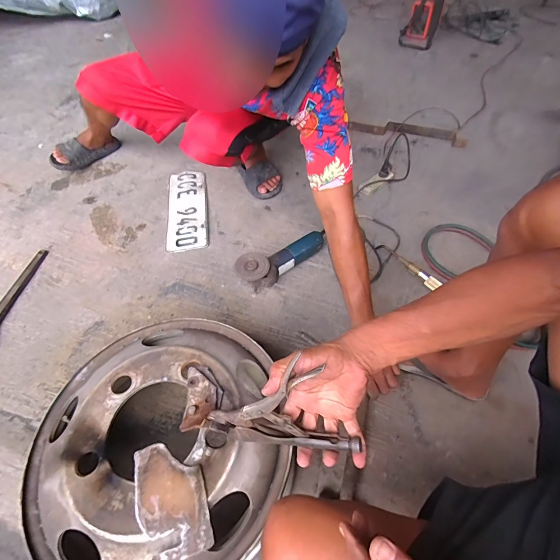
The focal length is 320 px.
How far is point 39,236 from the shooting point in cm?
111.4

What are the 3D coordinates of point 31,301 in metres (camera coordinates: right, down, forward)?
(-0.735, 0.063, 0.942)

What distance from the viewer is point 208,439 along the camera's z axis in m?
0.494

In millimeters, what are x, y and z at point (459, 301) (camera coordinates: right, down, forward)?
(201, 25, 358)

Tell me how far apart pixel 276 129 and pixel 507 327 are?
84.4 centimetres

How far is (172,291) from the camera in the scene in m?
0.933

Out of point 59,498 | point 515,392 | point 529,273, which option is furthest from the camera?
point 515,392

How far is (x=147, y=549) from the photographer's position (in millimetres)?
428

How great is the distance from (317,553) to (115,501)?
29.8 cm

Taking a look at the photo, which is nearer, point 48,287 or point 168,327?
point 168,327

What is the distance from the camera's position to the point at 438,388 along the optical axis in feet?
2.413

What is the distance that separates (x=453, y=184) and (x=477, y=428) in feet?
2.875

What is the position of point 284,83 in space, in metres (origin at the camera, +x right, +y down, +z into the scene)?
(0.008, -0.363, 0.589)

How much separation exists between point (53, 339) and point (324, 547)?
854mm

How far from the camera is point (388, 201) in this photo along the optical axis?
3.678 feet

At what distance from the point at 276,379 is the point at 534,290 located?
0.955ft

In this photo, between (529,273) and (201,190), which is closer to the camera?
(529,273)

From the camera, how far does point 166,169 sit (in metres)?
1.272

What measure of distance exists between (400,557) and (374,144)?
4.450 feet

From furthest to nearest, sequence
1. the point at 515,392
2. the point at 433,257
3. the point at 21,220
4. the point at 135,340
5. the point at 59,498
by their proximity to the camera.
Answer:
1. the point at 21,220
2. the point at 433,257
3. the point at 515,392
4. the point at 135,340
5. the point at 59,498

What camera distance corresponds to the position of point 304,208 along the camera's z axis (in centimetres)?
110.6

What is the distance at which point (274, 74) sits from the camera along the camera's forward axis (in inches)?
21.40
